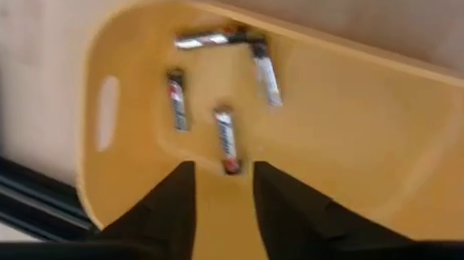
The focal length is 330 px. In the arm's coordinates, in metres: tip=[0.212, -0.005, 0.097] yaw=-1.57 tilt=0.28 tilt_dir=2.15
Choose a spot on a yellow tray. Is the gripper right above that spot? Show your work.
Yellow tray: at (390, 133)
Where the gripper would land: (253, 71)
Offset right in the picture ≈ 0.085 m
Offset up in the picture ≈ -0.031 m
Picture right, in the arm's axes = (cos(yaw), sin(yaw)) = (cos(-1.57), sin(-1.57)) = (0.001, -1.000)
Picture up, in the arm's axes = (-sin(yaw), cos(yaw)) = (1.000, 0.001)
Move = offset right × picture right + offset up × picture up = 0.085 × (0.001, -1.000) + (-0.031) × (1.000, 0.001) = (-0.031, -0.085) m
New position = tip + move = (0.212, -0.005) + (-0.031, -0.085) = (0.181, -0.090) m
Length of the move = √((-0.031)² + (-0.085)²) = 0.090 m
Lined up (within 0.02 m)? 0.090 ≥ 0.02, so no
